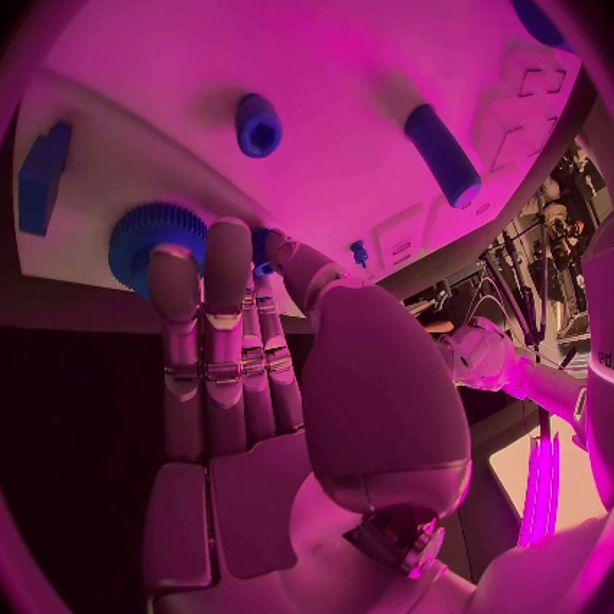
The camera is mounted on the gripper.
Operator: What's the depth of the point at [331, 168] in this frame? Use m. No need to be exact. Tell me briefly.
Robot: The estimated depth of the point at [331, 168] from the camera is 0.09m.
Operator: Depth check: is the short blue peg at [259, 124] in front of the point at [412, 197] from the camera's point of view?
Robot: yes
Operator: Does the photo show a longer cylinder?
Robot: yes
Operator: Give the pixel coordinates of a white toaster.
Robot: I can't find the white toaster in this picture.
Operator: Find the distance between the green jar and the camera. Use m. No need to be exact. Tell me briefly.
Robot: I can't tell, because I don't see any green jar.
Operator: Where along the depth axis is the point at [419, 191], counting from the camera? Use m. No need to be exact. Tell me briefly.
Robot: From the viewpoint of this photo, the point at [419, 191] is 0.13m away.
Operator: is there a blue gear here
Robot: yes
